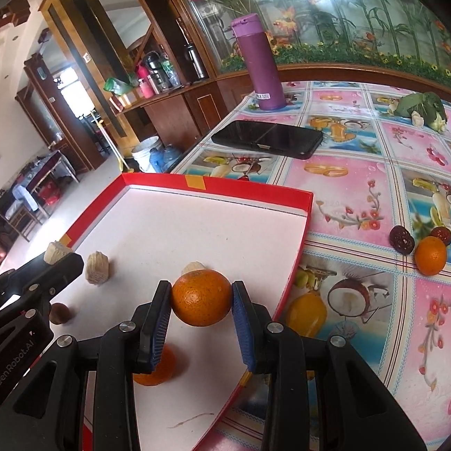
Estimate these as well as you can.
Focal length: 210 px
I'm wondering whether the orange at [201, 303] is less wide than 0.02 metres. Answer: No.
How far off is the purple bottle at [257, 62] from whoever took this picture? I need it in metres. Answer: I'd say 0.308 metres.
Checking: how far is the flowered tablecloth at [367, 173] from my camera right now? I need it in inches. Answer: That's 6.9 inches.
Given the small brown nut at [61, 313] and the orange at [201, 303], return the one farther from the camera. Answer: I think the small brown nut.
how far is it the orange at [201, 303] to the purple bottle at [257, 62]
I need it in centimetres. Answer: ~43.4 centimetres
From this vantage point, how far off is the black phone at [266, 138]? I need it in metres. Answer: It's 0.271 metres away.
